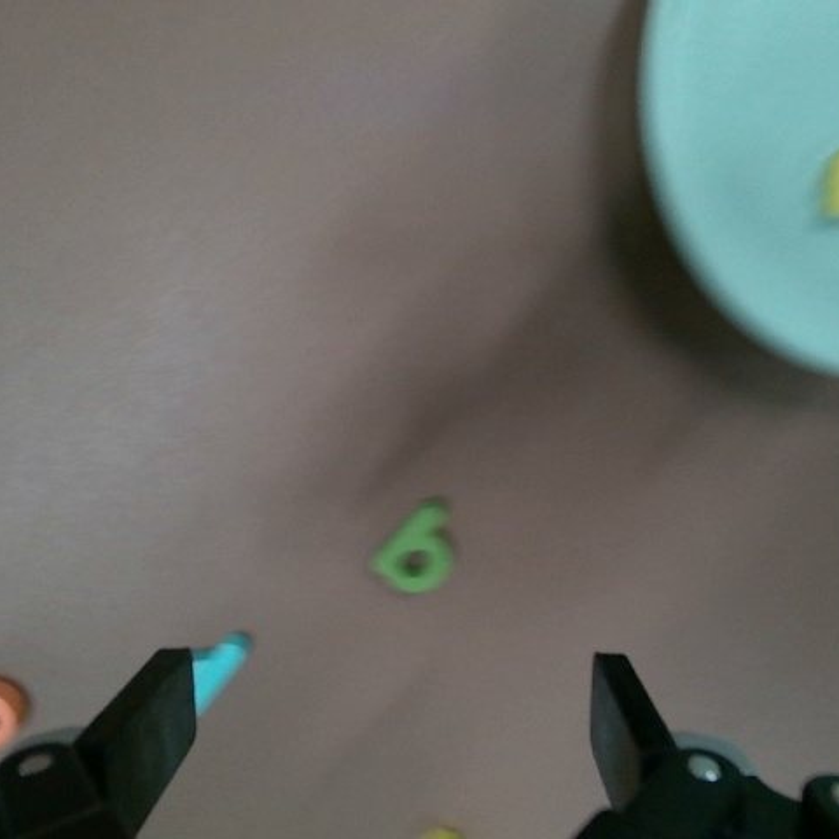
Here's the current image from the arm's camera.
If I wanted my jaws lined up with the blue plate @ (759,88), how far would I slide sideways?
Just about 11.9 cm right.

Depth to the blue plate @ (759,88), please.
22.8 cm.

